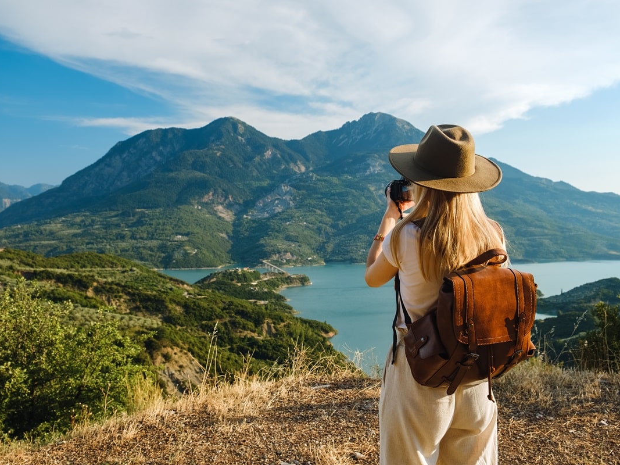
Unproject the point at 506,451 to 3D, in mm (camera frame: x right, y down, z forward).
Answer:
(1001, 1114, 2254)

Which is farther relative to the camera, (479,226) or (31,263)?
(31,263)

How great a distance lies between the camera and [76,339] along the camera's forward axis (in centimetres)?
611

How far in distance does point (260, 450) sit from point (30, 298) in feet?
19.5

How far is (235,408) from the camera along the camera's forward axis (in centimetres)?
277

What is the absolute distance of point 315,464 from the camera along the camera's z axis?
2.12 m

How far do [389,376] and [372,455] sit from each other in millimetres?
1150

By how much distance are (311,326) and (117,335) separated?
29.5m

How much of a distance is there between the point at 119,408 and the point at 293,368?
55.3 inches

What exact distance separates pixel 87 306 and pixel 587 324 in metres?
28.5

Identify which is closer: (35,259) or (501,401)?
(501,401)

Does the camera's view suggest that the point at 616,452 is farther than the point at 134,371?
No

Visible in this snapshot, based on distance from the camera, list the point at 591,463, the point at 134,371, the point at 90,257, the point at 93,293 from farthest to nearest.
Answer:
the point at 90,257, the point at 93,293, the point at 134,371, the point at 591,463

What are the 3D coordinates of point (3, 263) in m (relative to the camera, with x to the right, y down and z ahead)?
(-23.13, 2.31, 32.10)

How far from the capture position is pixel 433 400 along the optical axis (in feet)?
4.04

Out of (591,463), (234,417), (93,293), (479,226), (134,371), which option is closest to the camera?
(479,226)

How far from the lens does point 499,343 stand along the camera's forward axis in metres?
1.17

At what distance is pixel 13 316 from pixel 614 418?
657cm

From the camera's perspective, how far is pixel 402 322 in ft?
4.31

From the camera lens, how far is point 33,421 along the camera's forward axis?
5012 millimetres

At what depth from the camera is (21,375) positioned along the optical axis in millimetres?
4835

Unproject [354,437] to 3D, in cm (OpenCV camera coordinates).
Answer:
(24, 113, 242)

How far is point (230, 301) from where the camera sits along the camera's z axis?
38893mm
